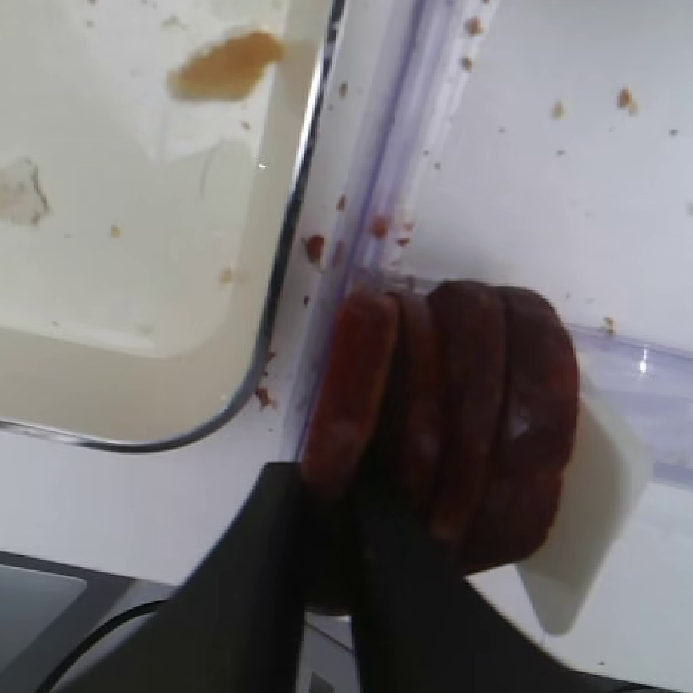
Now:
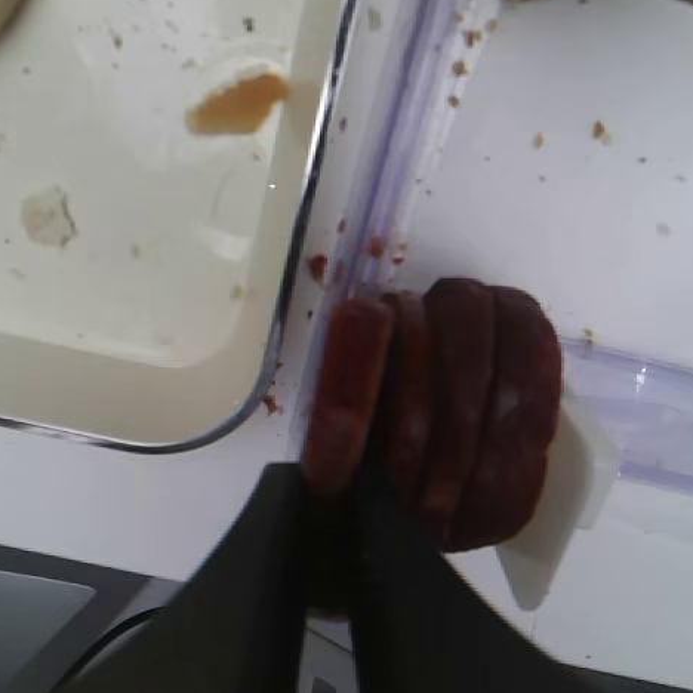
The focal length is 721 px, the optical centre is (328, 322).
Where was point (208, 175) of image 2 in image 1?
[193, 146]
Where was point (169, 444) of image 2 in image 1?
[154, 442]
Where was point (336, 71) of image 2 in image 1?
[335, 26]
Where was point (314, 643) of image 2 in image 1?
[313, 638]
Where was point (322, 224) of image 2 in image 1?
[319, 200]
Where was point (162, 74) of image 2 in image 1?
[141, 32]
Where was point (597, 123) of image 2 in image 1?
[623, 91]
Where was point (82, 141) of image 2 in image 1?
[53, 108]
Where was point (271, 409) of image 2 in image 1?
[264, 402]
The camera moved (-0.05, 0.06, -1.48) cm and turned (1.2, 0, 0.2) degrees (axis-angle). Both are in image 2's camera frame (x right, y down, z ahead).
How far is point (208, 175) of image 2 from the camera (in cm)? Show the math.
Match in image 1: (193, 146)
Lens distortion: small
Corrected for the turn = (193, 146) rotated by (-1.2, 0, -0.2) degrees = (193, 162)
Shift in x = 193 - 208 = -15 px
Pixels from centre = 193 - 328 = -135 px
Depth = (focal length × move right - pixels from centre × move ahead) / shift = (721 × (-0.05) - (-135) × (-1.48)) / (-15) = (-36.05 - 199.8) / (-15) = -235.85 / (-15) = 15.7 cm
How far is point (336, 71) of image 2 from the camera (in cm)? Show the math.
Match in image 1: (335, 26)
Lens distortion: small
Corrected for the turn = (335, 26) rotated by (-1.2, 0, -0.2) degrees = (334, 43)
Shift in y = 43 - 71 = -28 px
Pixels from centre = 43 - 322 = -279 px
Depth = (focal length × move down - pixels from centre × move ahead) / shift = (721 × 0.06 - (-279) × (-1.48)) / (-28) = (43.26 - 412.92) / (-28) = -369.66 / (-28) = 13.2 cm
